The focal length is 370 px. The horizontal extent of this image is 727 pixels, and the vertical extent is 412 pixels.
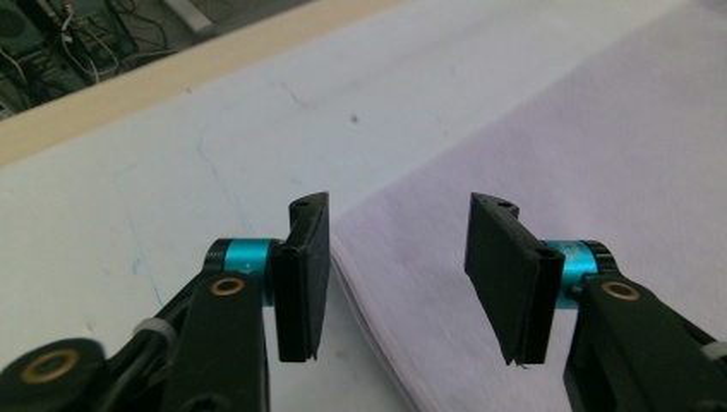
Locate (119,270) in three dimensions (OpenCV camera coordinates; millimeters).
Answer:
(-126, 33, 190)

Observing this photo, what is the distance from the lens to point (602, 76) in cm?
25.5

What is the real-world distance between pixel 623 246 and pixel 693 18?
23.1 centimetres

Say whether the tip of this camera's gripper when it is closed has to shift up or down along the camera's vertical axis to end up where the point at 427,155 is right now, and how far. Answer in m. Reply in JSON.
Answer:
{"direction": "up", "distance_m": 0.038}

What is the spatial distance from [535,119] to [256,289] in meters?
0.222

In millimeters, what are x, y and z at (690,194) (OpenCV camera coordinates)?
(178, -6, 201)

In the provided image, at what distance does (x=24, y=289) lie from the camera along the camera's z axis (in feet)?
0.611

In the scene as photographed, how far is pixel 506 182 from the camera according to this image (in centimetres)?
21.0

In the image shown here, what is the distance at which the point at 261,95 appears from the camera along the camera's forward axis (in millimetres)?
258

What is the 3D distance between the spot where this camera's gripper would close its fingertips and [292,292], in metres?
0.045

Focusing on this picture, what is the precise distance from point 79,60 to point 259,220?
141.1cm

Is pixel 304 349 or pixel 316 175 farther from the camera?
pixel 316 175

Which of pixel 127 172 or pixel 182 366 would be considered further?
pixel 127 172

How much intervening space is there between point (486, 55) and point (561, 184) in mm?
118

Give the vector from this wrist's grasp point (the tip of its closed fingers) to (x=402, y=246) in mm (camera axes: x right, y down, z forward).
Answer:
(10, 13, 78)

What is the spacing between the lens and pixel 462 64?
0.266 m

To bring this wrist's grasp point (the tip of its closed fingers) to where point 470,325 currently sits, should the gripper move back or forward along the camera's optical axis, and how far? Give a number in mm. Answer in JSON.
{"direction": "forward", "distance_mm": 55}

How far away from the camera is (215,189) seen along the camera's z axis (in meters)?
0.215

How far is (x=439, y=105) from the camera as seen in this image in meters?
0.245

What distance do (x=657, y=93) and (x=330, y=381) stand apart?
0.271 metres

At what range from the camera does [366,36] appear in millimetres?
289

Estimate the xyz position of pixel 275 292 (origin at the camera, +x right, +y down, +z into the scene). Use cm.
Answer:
(-1.9, 1.8, 7.8)

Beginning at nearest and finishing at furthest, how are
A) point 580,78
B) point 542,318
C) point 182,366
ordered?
point 182,366 < point 542,318 < point 580,78

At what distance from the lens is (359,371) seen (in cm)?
16.0

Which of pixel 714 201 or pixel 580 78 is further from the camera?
pixel 580 78

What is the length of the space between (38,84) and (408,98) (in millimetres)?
1376

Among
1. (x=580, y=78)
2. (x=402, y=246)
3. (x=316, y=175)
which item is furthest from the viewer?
(x=580, y=78)
